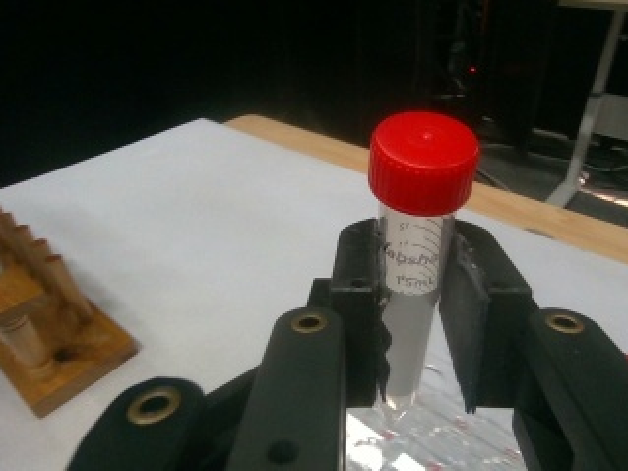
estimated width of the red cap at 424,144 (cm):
2
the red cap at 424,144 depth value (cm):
7
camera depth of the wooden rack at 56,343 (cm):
30
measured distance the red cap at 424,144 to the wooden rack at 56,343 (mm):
337
